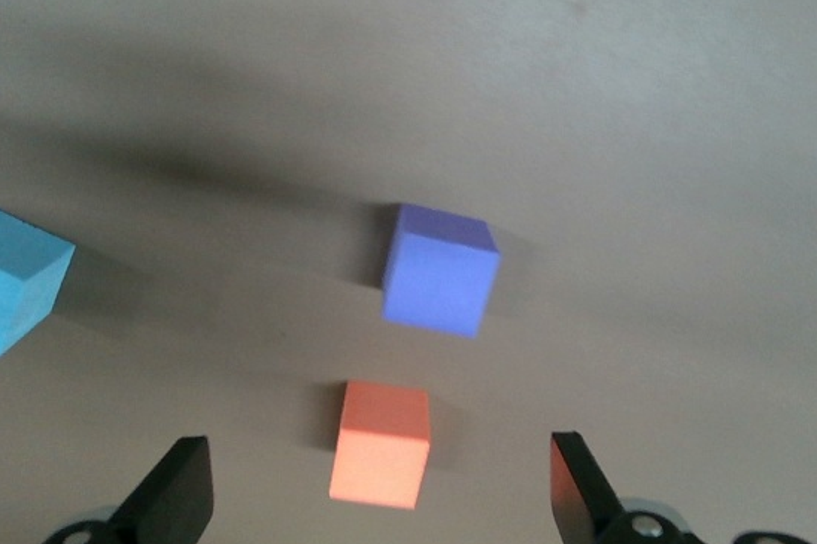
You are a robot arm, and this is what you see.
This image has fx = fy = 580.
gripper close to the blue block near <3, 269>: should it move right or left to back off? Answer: Right.
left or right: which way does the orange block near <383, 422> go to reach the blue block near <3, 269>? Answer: Left.
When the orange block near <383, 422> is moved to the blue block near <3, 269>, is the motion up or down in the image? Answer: Up.
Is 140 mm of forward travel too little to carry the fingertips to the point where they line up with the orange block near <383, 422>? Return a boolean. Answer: True
